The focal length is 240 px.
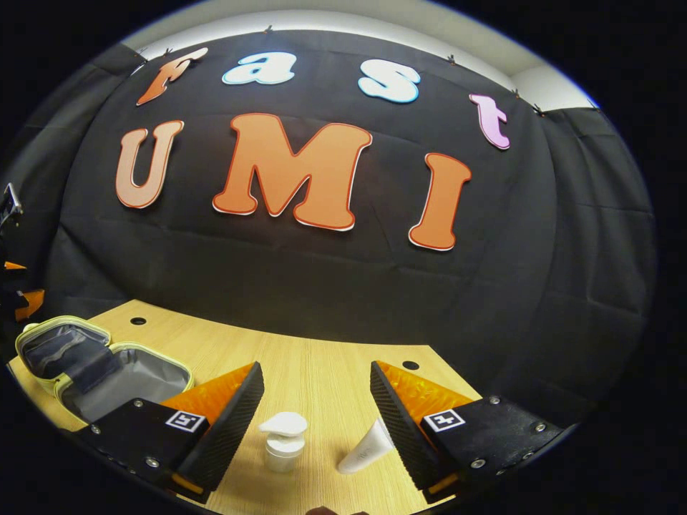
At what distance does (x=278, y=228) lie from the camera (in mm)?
550

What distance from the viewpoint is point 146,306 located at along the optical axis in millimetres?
566

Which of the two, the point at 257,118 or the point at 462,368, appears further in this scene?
the point at 462,368

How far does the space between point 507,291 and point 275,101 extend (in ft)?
3.29

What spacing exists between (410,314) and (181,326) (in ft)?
2.30

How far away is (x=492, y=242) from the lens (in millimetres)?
636

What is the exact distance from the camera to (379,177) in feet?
1.80

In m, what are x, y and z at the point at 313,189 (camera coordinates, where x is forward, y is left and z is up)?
(0.529, 0.069, 0.184)

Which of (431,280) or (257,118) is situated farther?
(431,280)

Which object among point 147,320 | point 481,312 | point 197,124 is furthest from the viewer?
point 481,312

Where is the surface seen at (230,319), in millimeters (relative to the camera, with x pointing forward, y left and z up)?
(616, 338, -213)

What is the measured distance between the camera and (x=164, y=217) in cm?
49.9

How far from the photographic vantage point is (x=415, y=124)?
0.53 m

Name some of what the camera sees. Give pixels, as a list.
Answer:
- open suitcase (97, 365)
- white pump bottle (282, 443)
- white tube (366, 447)

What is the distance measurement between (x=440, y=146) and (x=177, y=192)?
751 mm

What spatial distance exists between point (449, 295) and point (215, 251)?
701 mm

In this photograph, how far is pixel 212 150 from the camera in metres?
0.47
